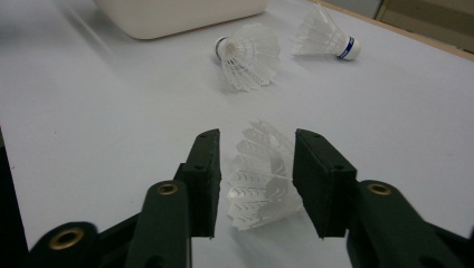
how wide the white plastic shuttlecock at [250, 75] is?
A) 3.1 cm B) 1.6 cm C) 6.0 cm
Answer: C
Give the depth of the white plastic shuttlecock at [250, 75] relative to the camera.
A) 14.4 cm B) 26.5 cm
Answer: B
